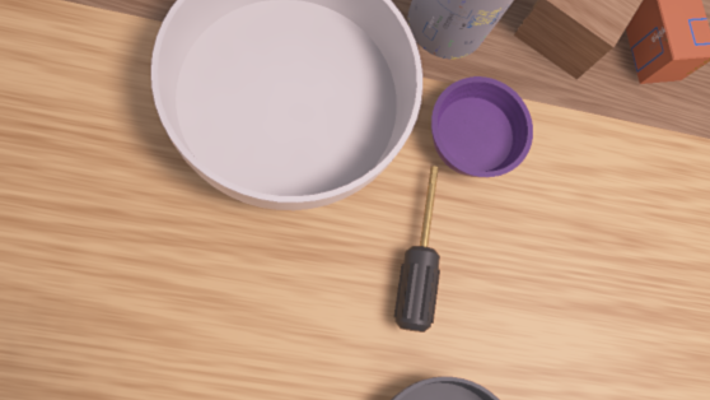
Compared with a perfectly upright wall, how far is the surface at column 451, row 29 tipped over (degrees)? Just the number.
1

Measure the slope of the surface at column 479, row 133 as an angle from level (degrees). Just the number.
0

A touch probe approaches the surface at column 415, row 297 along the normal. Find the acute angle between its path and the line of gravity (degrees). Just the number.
7

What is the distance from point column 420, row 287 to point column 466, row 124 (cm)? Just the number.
10

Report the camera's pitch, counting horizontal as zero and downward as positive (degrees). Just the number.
76

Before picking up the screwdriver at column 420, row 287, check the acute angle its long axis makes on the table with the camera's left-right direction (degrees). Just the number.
81

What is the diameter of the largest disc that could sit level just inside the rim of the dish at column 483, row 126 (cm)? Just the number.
5

